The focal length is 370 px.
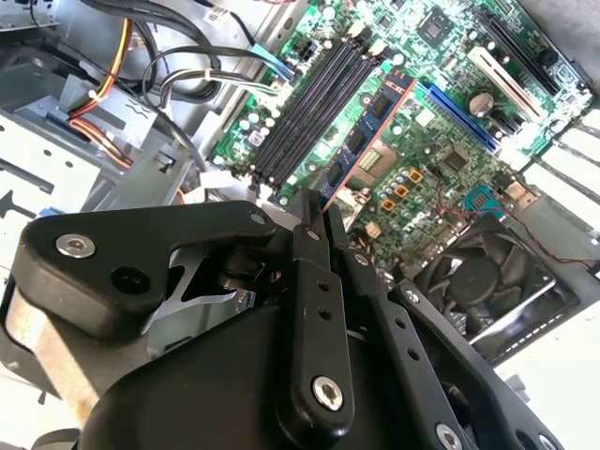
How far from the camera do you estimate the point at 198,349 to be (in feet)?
0.220

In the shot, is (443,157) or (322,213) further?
(443,157)

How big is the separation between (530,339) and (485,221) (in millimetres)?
102

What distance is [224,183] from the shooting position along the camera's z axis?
12.43 inches

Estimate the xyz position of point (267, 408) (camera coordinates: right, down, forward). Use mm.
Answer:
(-5, 31, 63)

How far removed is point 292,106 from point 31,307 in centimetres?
26.8

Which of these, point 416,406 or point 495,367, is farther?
point 495,367

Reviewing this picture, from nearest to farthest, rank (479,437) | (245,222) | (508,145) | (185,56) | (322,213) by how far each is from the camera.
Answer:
(479,437) < (245,222) < (322,213) < (185,56) < (508,145)

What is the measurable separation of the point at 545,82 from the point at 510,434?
0.321 m

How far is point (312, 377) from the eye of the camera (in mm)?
64

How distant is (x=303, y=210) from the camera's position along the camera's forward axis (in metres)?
0.137

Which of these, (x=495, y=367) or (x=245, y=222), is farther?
(x=495, y=367)

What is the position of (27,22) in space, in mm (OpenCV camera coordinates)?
(-179, -133, 242)

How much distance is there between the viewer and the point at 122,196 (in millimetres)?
230

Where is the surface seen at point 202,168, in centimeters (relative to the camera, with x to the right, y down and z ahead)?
(-8.1, -4.7, 30.9)

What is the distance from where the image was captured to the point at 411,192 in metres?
0.361

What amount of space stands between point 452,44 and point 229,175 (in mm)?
209

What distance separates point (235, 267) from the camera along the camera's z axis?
0.351ft

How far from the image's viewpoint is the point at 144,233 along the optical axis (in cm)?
8.1

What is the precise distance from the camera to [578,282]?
0.829 feet

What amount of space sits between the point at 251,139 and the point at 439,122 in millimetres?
165

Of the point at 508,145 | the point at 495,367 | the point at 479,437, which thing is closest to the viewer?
the point at 479,437
